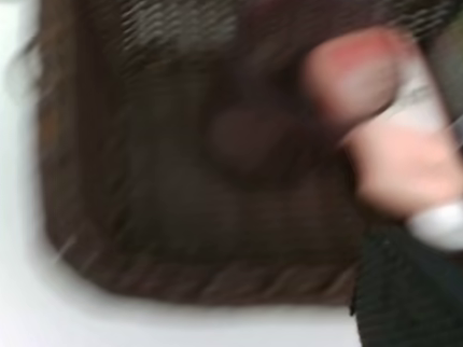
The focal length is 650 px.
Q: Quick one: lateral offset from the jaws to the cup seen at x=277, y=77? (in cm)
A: right by 7.4 cm
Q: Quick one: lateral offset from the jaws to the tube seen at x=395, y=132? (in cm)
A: right by 12.4 cm
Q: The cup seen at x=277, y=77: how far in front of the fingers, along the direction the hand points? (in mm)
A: 241 mm
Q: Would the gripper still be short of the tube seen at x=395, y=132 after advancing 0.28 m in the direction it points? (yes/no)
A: no
